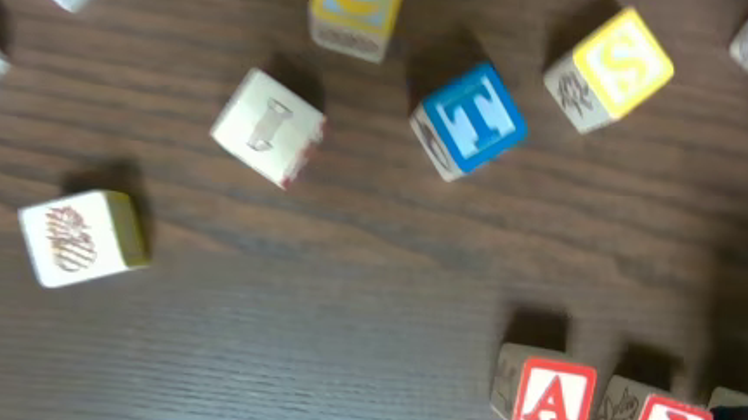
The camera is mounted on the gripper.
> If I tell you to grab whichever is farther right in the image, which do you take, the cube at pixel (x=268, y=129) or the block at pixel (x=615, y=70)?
The block
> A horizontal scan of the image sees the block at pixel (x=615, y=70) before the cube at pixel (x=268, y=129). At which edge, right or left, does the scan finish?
Left
